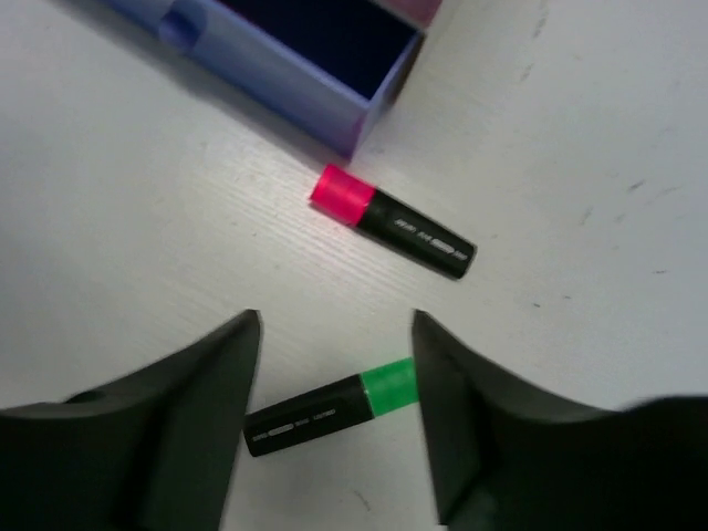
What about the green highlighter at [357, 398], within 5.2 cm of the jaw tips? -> nope
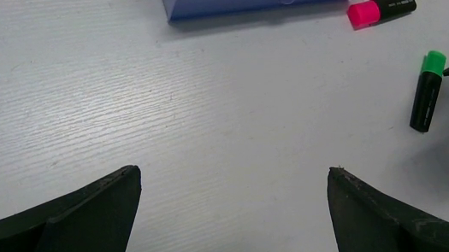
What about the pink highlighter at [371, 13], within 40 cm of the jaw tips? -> yep
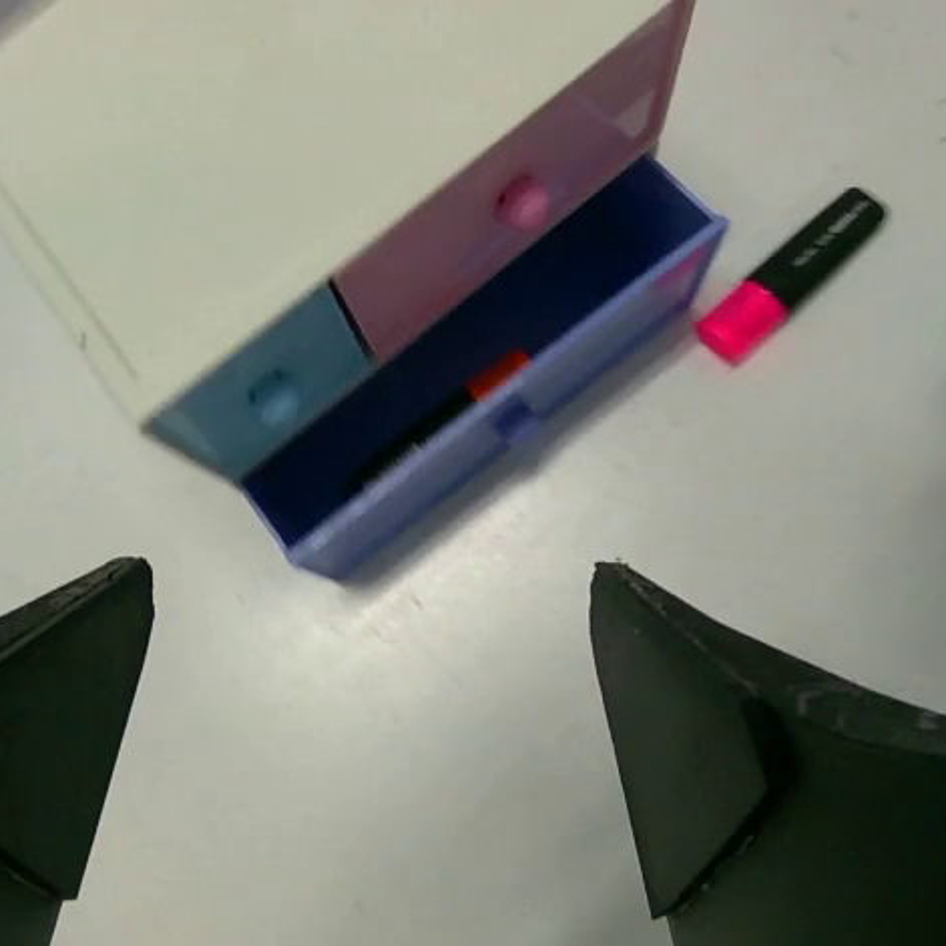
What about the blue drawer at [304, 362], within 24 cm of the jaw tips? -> yep
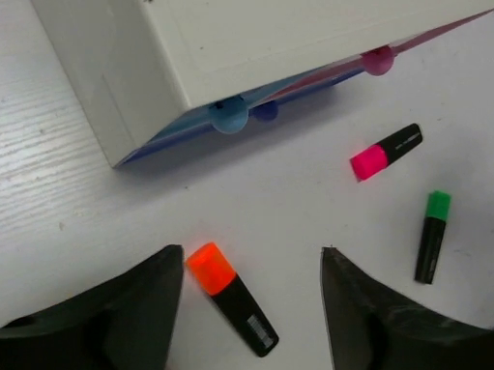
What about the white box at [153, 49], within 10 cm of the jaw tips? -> yep
